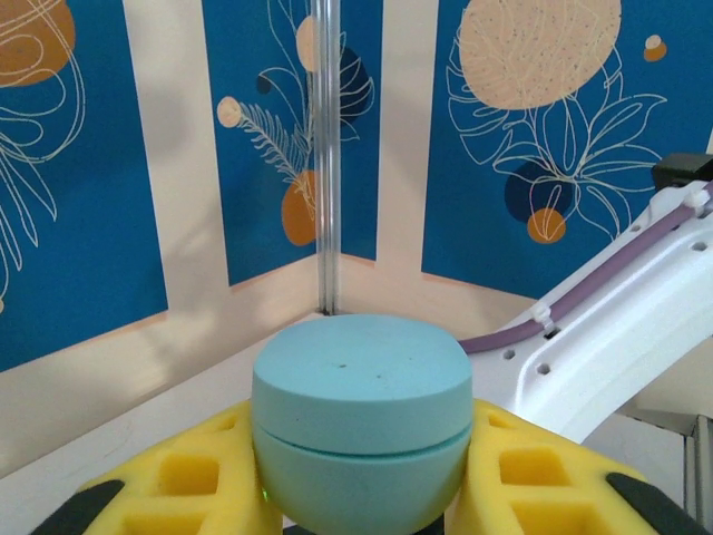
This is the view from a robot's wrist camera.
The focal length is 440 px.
From where this photo was taken, how far away is the point at (x=615, y=57)? Reply in plain English.
It's roughly 62.1 cm from the lens.
Camera-to-point at (x=472, y=419) range? Reply in plain English.
Roughly 7.5 cm from the viewpoint.
Where along the depth axis is the point at (x=692, y=392), counting from the camera? Reply in plain English.
It's about 67.2 cm away.
